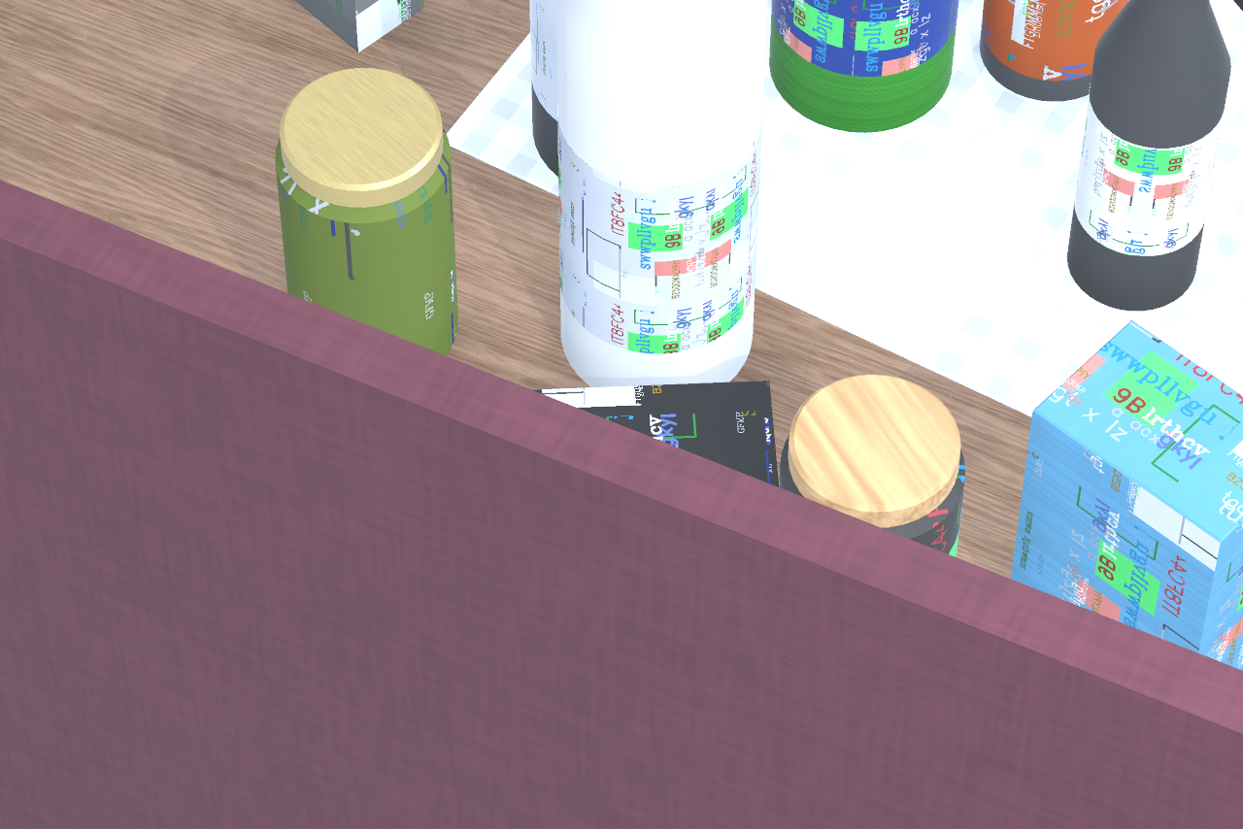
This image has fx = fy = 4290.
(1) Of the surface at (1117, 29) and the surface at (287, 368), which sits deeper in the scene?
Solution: surface at (1117, 29)
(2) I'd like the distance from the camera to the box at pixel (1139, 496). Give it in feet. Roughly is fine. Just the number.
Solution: 6
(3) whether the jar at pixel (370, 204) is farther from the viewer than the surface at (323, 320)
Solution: yes
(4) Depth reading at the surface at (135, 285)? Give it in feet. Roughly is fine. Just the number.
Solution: 4
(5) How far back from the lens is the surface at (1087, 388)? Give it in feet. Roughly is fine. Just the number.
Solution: 6
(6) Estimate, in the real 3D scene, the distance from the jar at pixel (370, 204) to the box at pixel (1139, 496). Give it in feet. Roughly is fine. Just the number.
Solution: 1
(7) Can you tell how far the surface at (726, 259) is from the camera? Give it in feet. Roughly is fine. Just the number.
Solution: 6
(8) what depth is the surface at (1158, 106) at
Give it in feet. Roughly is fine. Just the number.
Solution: 6
